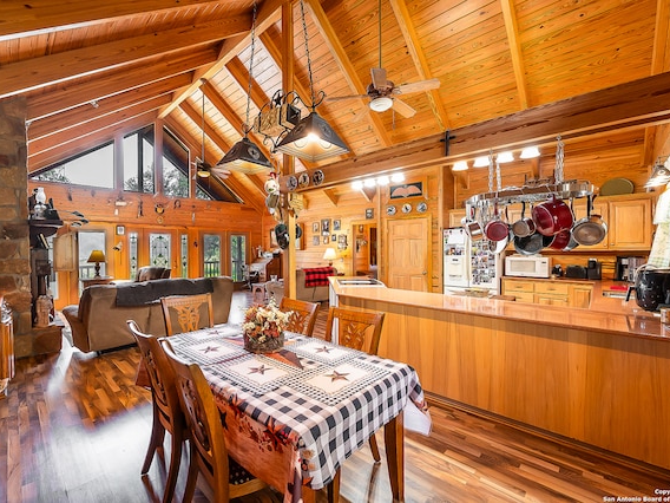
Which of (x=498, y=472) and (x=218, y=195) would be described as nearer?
(x=498, y=472)

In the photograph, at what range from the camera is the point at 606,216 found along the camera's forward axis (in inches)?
177

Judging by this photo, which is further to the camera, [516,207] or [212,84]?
[212,84]

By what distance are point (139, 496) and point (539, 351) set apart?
2679mm

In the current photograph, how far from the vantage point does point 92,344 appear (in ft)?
12.3

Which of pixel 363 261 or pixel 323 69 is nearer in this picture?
pixel 323 69

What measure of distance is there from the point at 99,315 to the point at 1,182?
182 centimetres

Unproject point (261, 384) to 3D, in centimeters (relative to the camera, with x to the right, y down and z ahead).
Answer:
(-34, 61, 147)

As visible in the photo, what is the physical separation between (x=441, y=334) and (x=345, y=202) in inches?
231

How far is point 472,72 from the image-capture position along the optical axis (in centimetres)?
448

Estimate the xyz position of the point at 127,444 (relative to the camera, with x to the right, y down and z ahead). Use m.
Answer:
(-1.43, 1.33, 2.18)

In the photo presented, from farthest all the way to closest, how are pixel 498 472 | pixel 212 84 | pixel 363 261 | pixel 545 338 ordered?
pixel 363 261, pixel 212 84, pixel 545 338, pixel 498 472

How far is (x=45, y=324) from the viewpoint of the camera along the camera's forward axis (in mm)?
3926

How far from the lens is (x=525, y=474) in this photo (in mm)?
1967

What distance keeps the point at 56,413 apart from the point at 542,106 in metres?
4.33

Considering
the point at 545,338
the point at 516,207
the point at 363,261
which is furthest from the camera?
the point at 363,261

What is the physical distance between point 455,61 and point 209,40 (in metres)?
3.22

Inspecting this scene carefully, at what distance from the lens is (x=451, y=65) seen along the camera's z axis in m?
4.51

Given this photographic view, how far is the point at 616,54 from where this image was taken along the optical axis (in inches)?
146

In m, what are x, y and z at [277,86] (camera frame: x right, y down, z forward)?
(-1.15, -3.27, 6.38)

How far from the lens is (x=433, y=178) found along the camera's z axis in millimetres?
6506

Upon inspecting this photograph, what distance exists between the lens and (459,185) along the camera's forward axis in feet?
20.8

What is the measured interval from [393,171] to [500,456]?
2384 mm
